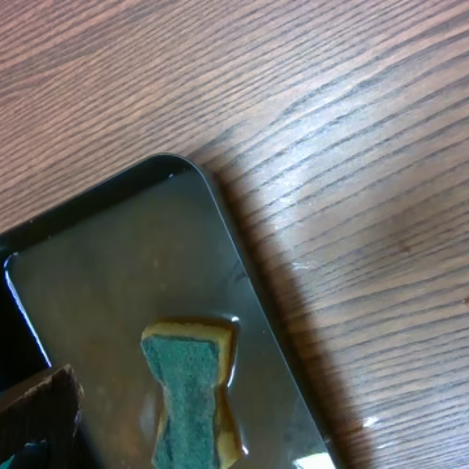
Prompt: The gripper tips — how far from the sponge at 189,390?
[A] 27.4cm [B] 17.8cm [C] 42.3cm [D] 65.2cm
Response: B

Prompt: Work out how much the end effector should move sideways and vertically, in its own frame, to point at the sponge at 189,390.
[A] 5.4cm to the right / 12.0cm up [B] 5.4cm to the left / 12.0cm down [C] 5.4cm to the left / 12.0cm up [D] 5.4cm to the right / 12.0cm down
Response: B

